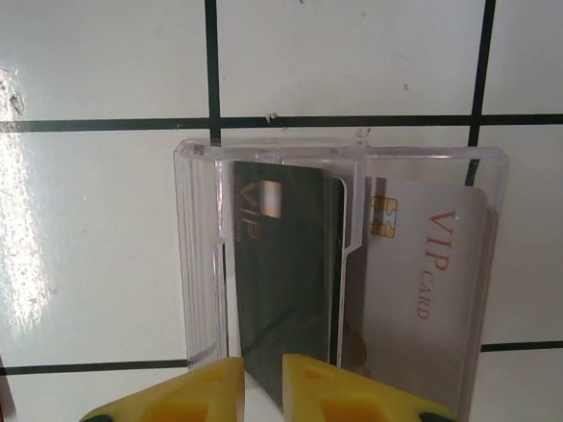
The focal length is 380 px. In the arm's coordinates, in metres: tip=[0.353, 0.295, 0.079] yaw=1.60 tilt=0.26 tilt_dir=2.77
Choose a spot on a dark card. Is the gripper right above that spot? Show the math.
Dark card: pixel (284, 270)
Going straight down, the gripper lands at: (251, 312)
Offset right in the image: about 0.010 m
Offset up in the image: about 0.018 m
Image right, in the arm's axes = (cos(yaw), sin(yaw)) = (cos(1.60), sin(1.60)) = (-0.029, 1.000)
Image up, in the arm's axes = (-sin(yaw), cos(yaw)) = (-1.000, -0.029)
Move = offset right * image right + offset up * image up = 0.010 * (-0.029, 1.000) + 0.018 * (-1.000, -0.029) = (-0.018, 0.009) m
New position = tip + move = (0.353, 0.295) + (-0.018, 0.009) = (0.335, 0.304) m
Distance to move = sqrt((-0.018)^2 + 0.009^2) = 0.02012 m
Lined up (within 0.02 m)? 0.02012 >= 0.02, so no
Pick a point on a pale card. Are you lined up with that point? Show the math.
Pale card: pixel (419, 289)
Going straight down, the gripper lands at: (251, 312)
Offset right in the image: about 0.043 m
Offset up in the image: about 0.016 m
Image right, in the arm's axes = (cos(yaw), sin(yaw)) = (cos(1.60), sin(1.60)) = (-0.029, 1.000)
Image up, in the arm's axes = (-sin(yaw), cos(yaw)) = (-1.000, -0.029)
Move = offset right * image right + offset up * image up = 0.043 * (-0.029, 1.000) + 0.016 * (-1.000, -0.029) = (-0.017, 0.043) m
New position = tip + move = (0.353, 0.295) + (-0.017, 0.043) = (0.336, 0.338) m
Distance to move = sqrt((-0.017)^2 + 0.043^2) = 0.046 m
Lined up (within 0.02 m)? 0.046 >= 0.02, so no
